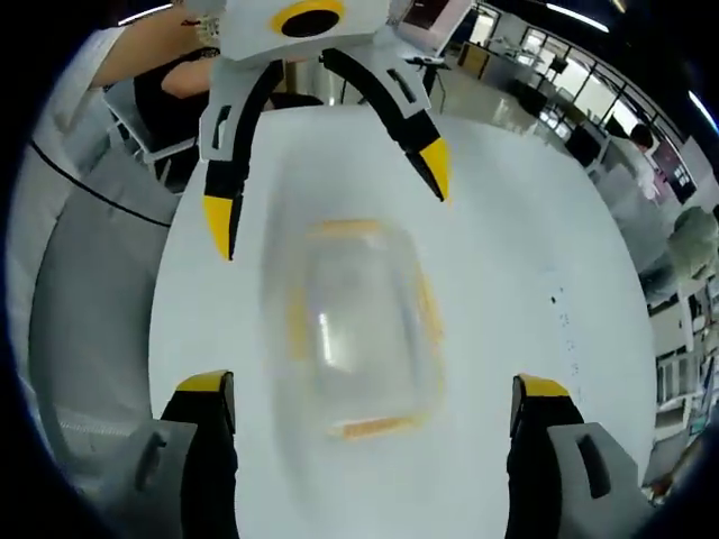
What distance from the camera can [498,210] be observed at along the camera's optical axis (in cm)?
35.6

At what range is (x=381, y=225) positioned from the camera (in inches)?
12.05

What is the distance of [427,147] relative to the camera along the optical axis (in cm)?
13.7

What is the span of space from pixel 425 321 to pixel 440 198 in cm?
14.3

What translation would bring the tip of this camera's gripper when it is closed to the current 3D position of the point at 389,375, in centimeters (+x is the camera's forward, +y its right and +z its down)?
(10.2, 1.0, 5.0)

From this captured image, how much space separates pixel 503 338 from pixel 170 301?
43.2cm

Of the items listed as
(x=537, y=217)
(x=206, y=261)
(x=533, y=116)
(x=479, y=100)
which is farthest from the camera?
(x=533, y=116)

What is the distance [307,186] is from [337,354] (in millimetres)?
232

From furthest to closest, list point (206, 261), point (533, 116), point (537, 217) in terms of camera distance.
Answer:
point (533, 116), point (537, 217), point (206, 261)

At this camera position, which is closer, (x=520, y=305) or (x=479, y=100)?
(x=520, y=305)

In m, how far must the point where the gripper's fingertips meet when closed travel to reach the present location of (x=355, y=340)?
0.117

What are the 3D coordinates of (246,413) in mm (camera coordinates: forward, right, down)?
(191, -127, 146)

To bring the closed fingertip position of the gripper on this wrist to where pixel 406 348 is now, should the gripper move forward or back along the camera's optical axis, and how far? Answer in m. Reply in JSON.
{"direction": "forward", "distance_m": 0.116}

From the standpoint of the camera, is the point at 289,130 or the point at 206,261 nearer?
the point at 206,261

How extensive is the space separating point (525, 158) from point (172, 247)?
0.770 metres

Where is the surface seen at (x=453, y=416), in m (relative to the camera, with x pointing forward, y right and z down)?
(0.216, 0.093, 0.157)

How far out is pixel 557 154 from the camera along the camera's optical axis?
1.849 feet

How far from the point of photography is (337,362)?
0.751ft

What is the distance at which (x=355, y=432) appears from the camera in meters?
0.200

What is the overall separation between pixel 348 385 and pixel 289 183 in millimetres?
282

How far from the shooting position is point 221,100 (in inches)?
3.45

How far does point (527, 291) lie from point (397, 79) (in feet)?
1.052

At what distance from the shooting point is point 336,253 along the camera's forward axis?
281mm

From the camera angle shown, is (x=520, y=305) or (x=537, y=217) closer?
(x=520, y=305)

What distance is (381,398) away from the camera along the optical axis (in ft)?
0.717

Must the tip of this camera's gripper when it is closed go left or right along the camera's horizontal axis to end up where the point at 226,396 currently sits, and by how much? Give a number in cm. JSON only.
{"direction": "left", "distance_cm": 7.2}

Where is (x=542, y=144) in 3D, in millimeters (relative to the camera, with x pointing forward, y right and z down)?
(561, 590, -442)
